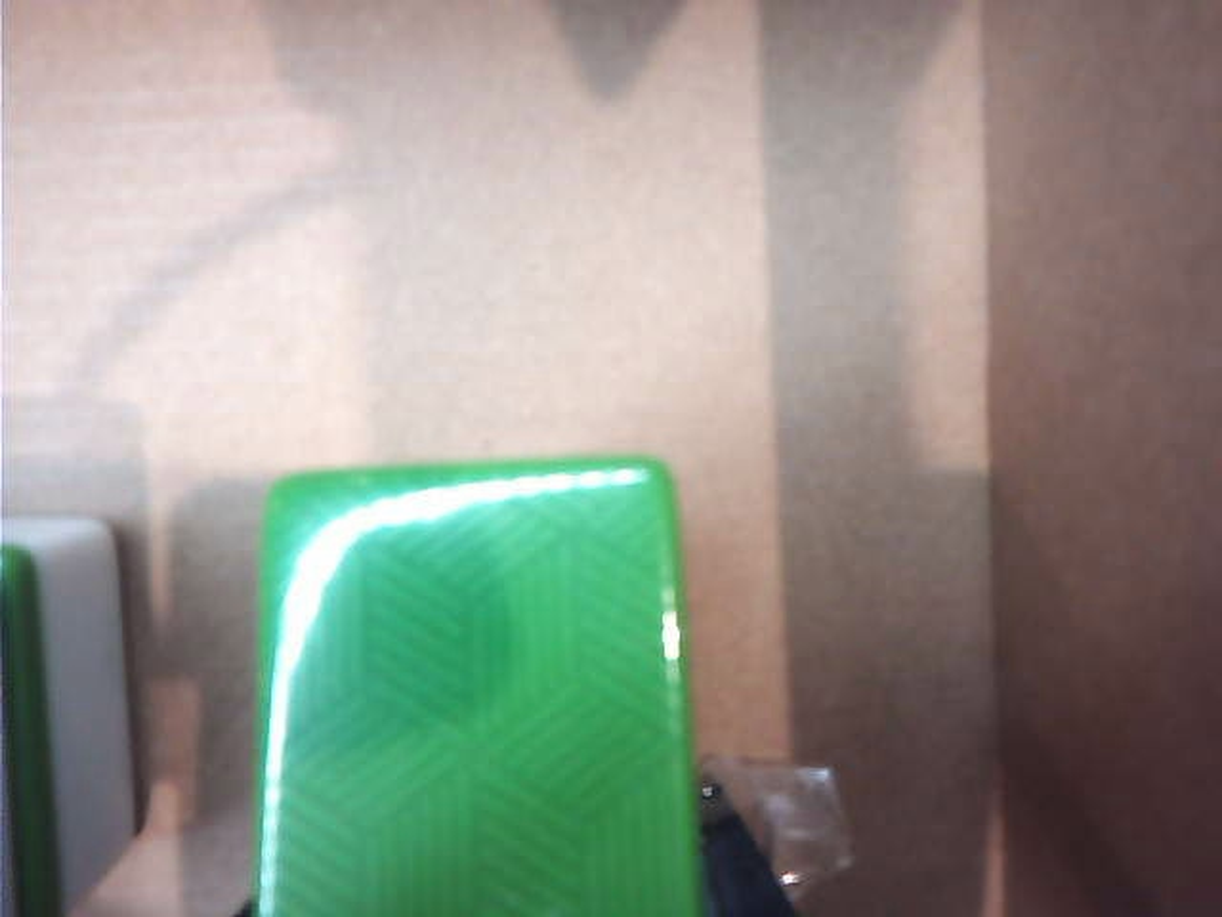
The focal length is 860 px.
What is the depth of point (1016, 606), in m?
0.108
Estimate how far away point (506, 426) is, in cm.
10.7
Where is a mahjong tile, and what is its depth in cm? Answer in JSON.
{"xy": [480, 690], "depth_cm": 6.0}
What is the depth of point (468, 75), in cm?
10.3
